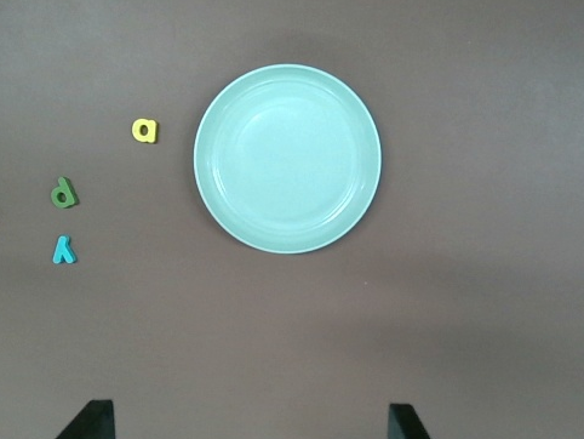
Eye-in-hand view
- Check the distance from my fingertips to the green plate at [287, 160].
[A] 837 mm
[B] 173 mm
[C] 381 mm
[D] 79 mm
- [C] 381 mm
